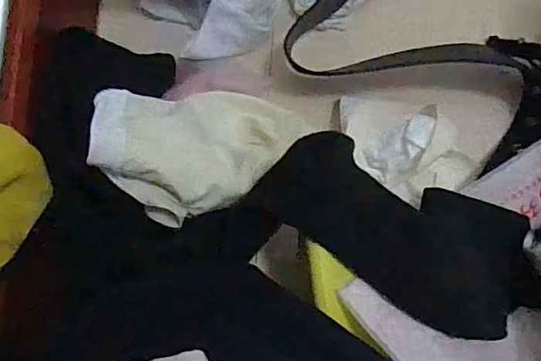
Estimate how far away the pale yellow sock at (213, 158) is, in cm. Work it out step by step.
Endpoints: (89, 127), (311, 133)
Physical span: about 19.3 cm
Span in pixels = sqrt((311 - 89)^2 + (133 - 127)^2) = 222 px
Focal length: about 510 px
Distance from the camera = focal length * physical span / span in pixels = 510 * 19.3 / 222 = 44.3 cm
